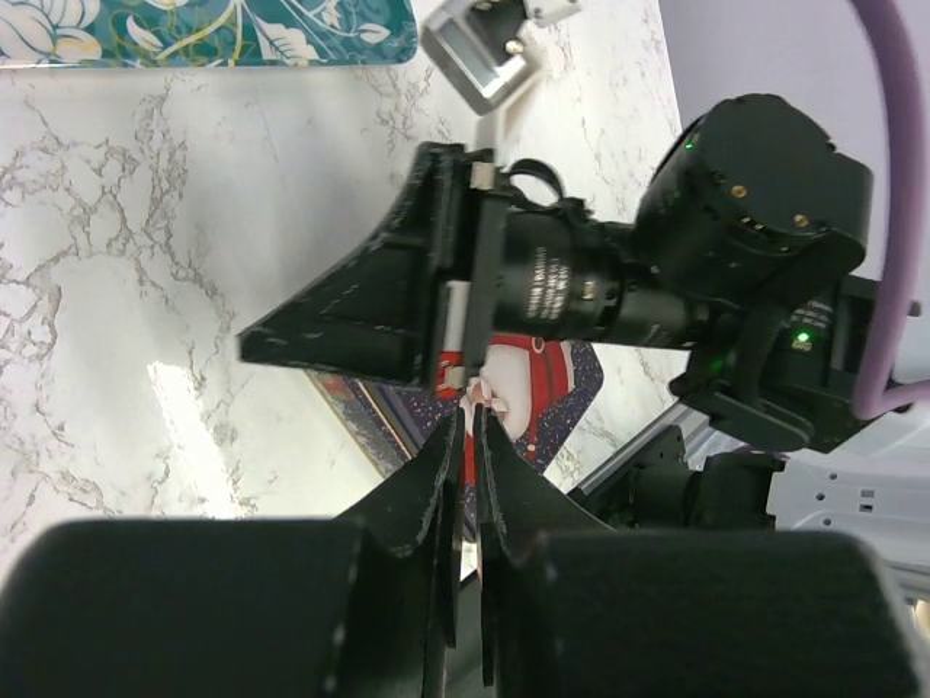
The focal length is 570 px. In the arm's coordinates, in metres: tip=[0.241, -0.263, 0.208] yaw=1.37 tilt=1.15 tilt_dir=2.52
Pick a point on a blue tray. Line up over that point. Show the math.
Blue tray: at (44, 32)
Where the gripper would land: (212, 418)
Gap right in the picture: about -0.083 m
Gap up in the picture: about 0.169 m
Picture right, in the arm's axes = (cos(yaw), sin(yaw)) = (cos(1.37), sin(1.37)) = (0.199, 0.980)
Picture up, in the arm's axes = (-sin(yaw), cos(yaw)) = (-0.980, 0.199)
Move = gap right * picture right + gap up * picture up = -0.083 * (0.199, 0.980) + 0.169 * (-0.980, 0.199) = (-0.182, -0.048) m
Goal = tip + move = (0.241, -0.263) + (-0.182, -0.048) = (0.059, -0.311) m
Length of the move = sqrt((-0.182)^2 + (-0.048)^2) = 0.188 m
Lined up before the move (within 0.02 m)? 0.188 >= 0.02, so no
